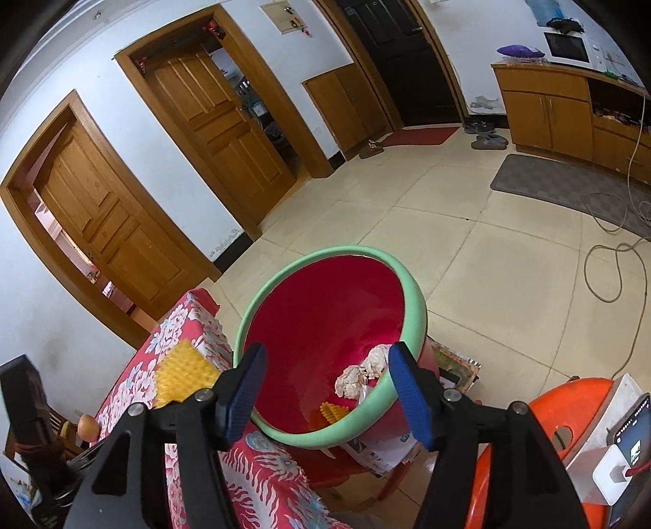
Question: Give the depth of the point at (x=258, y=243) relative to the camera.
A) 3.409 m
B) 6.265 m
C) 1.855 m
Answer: C) 1.855 m

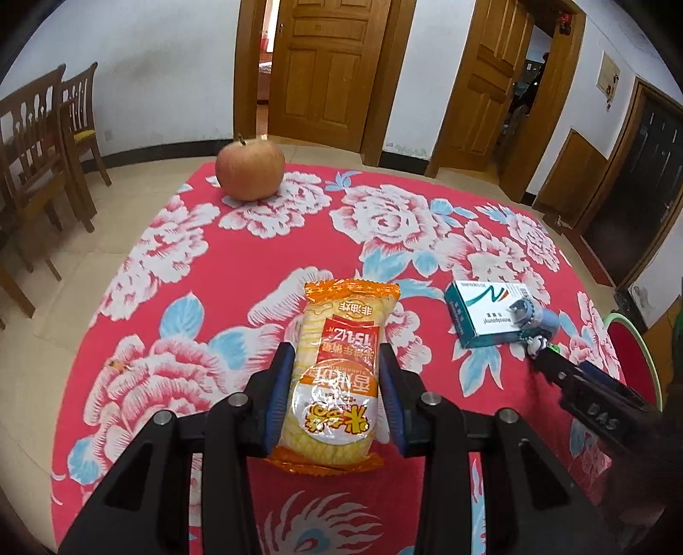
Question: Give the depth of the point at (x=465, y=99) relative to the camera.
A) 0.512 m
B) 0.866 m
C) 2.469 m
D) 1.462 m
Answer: D) 1.462 m

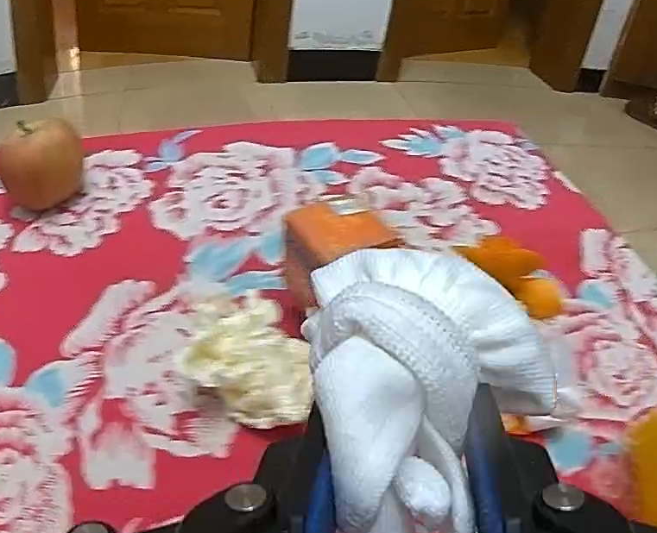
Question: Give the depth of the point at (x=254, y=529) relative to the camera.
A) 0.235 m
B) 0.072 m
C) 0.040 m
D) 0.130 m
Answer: B) 0.072 m

